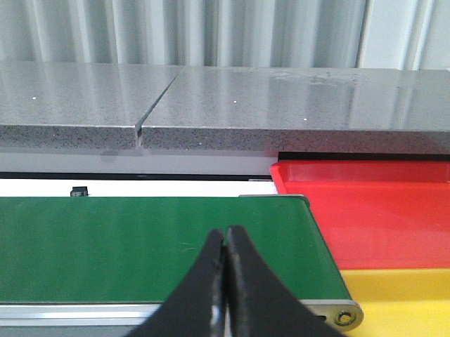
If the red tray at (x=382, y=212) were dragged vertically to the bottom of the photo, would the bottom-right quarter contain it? yes
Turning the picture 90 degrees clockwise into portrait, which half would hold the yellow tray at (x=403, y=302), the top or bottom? bottom
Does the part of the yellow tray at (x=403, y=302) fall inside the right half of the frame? yes
